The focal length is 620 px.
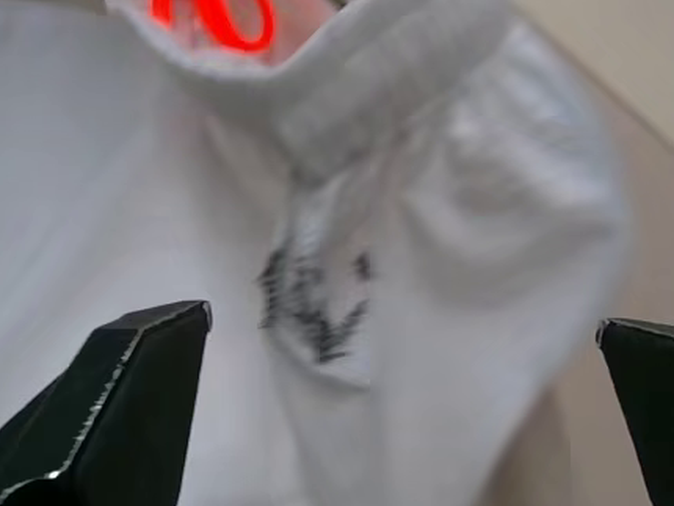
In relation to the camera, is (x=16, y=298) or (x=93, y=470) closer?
(x=93, y=470)

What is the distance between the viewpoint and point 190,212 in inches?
8.92

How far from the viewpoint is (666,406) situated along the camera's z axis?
8.0cm

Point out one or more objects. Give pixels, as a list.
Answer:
- cloth (417, 198)

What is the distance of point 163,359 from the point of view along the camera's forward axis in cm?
7.9

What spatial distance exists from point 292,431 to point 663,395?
0.398 feet

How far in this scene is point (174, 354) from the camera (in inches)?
3.29

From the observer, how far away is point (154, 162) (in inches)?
9.57

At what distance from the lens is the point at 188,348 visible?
0.301 ft

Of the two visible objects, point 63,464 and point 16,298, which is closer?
point 63,464

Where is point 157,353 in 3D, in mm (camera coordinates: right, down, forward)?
(-22, 12, 77)

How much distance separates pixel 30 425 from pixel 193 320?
3.3 cm

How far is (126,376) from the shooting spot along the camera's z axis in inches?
2.67

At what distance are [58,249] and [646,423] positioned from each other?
0.654 feet

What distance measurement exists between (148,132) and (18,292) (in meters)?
0.080

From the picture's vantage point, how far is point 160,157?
0.244 m

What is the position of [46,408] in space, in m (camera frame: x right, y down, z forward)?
(-0.030, 0.016, 0.064)
